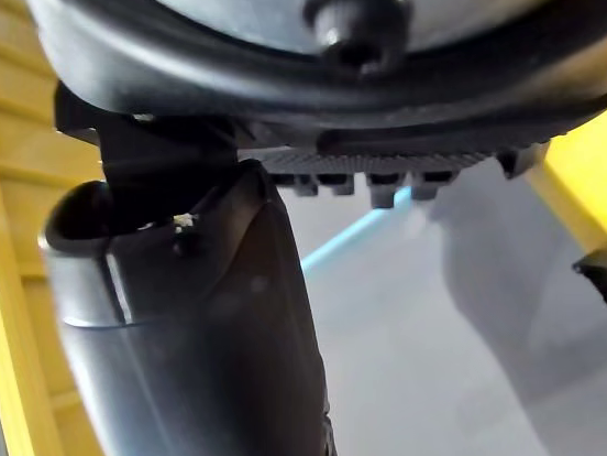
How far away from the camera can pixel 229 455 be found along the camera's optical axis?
0.084 metres

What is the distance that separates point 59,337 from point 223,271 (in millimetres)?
117

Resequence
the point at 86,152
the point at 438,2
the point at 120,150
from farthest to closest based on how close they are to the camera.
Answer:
the point at 86,152 → the point at 120,150 → the point at 438,2

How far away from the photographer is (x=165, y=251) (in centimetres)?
7.2

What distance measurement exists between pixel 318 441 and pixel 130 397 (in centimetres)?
5.5

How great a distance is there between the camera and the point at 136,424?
0.269 ft

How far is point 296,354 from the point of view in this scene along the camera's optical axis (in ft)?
0.308

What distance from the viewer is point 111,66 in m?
0.064

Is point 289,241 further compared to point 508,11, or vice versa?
point 289,241

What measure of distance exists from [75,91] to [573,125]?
100 mm

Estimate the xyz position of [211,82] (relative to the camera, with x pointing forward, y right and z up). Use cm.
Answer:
(6.3, -1.7, 2.7)

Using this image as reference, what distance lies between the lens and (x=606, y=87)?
60mm

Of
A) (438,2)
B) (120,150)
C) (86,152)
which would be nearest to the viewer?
(438,2)

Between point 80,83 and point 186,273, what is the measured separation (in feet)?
0.146

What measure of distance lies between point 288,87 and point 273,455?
0.089 m

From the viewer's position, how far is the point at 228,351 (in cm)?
7.9

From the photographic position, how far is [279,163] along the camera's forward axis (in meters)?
0.094

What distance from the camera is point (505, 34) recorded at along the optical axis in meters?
0.058

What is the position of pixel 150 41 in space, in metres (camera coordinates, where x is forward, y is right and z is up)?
(0.060, -0.027, 0.032)

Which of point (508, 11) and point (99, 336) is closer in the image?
point (508, 11)

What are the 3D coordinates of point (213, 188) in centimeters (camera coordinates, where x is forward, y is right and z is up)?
(7.8, -2.0, 0.9)

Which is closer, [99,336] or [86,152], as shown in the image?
[99,336]
